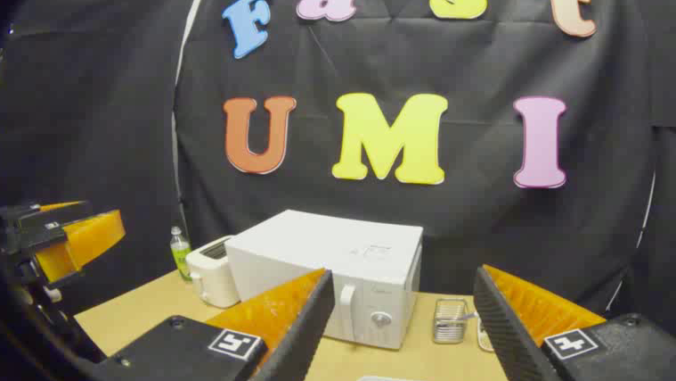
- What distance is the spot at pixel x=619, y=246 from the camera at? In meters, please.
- I'd estimate 0.605 m.
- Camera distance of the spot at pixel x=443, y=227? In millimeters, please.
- It's about 834 mm away.
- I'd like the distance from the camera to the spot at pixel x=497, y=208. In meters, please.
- Maybe 0.760 m.
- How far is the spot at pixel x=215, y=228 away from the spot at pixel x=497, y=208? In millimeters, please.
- Straight line: 1000 mm.
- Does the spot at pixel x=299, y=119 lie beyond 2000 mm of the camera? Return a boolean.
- False
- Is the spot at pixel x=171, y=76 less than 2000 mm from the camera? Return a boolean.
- True
